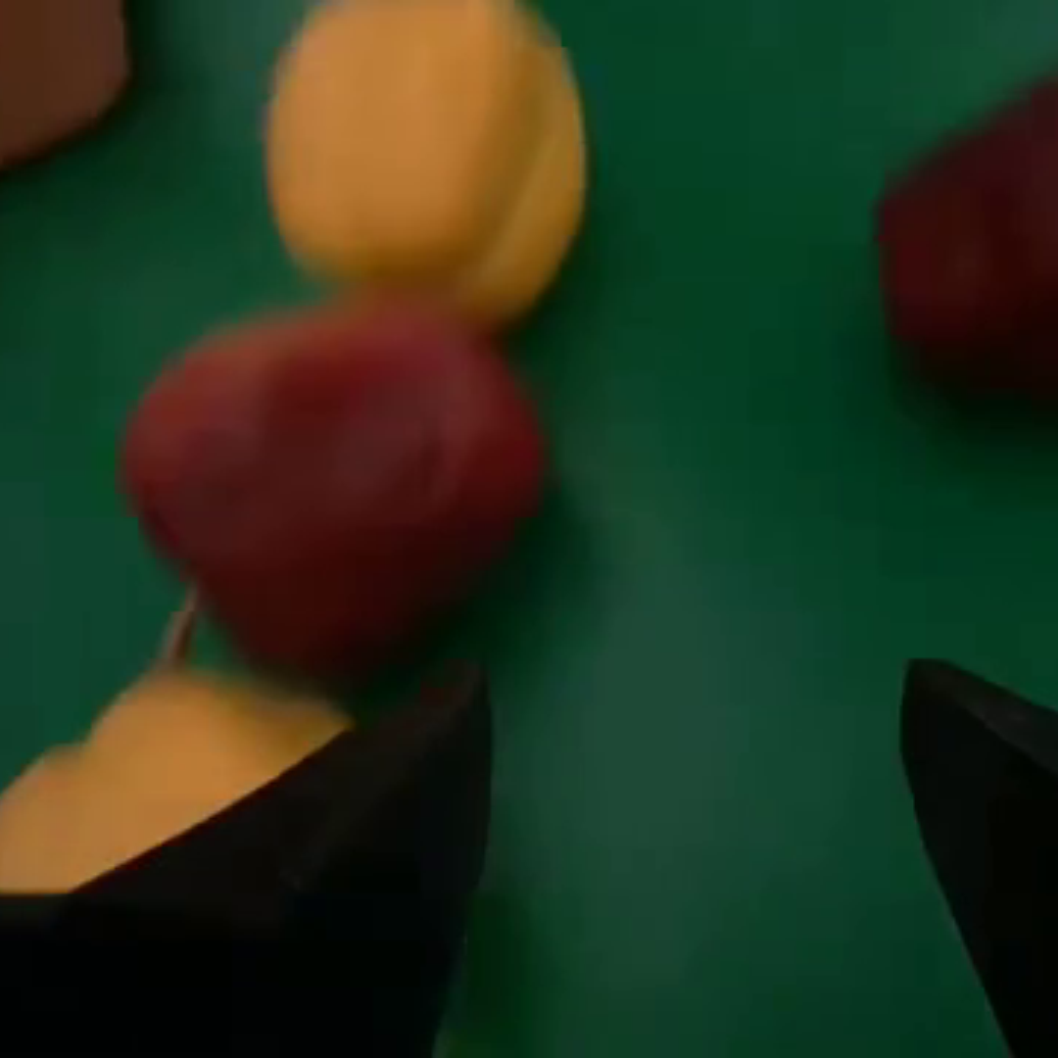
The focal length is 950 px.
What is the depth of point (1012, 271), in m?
0.177
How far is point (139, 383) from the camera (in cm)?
28.9
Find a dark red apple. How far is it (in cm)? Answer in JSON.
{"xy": [330, 459], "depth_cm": 18.1}
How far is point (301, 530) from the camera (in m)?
0.182
